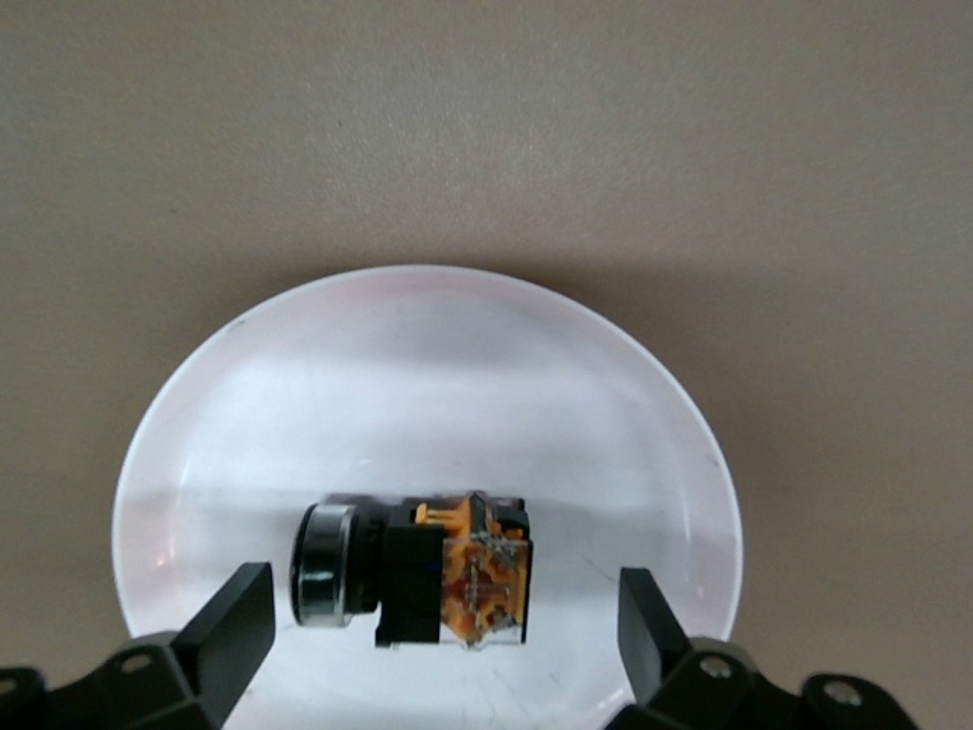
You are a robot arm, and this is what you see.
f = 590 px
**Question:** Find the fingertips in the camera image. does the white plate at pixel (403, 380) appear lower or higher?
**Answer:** higher

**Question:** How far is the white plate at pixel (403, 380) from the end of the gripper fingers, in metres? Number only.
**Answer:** 0.059

